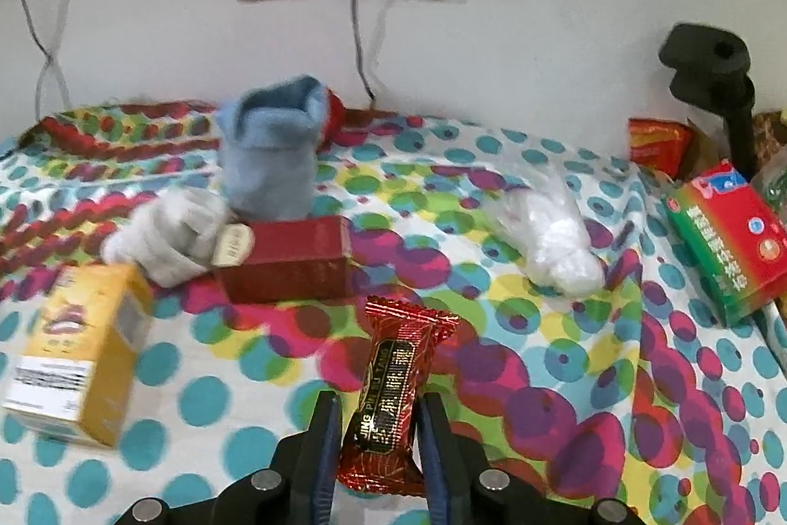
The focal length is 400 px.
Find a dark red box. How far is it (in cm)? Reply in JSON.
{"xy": [287, 259], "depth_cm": 17.0}
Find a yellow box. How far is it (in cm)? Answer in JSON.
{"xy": [78, 356], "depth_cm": 12.9}
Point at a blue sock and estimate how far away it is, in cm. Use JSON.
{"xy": [271, 163], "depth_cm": 18.4}
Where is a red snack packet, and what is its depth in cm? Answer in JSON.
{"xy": [390, 401], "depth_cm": 11.2}
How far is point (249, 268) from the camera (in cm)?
17.0
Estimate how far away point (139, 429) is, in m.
0.142
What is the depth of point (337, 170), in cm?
26.6
